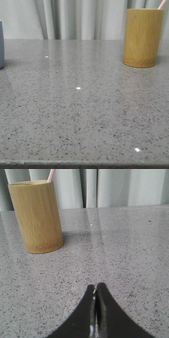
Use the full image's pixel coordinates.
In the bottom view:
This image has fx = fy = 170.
Is the separation between the chopstick at pixel [51, 174] and the tool tip below 10 centimetres? Write 1 for yes and 0 for no.
0

State the distance between the gripper fingertips and the bamboo cup at pixel [37, 216]. Give it in cm. Just the number.
23.5

